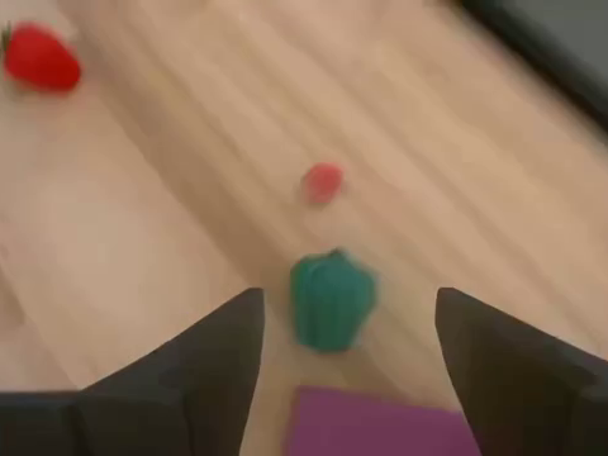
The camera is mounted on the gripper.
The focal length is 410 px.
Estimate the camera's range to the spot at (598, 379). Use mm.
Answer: 59 mm
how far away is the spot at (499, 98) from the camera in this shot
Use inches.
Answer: 12.2 in
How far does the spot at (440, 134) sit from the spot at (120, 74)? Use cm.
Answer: 23.6 cm
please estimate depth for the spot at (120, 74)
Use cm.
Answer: 30.1 cm
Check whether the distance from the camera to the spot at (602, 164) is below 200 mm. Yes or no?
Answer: no
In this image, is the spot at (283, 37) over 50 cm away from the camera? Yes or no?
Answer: no
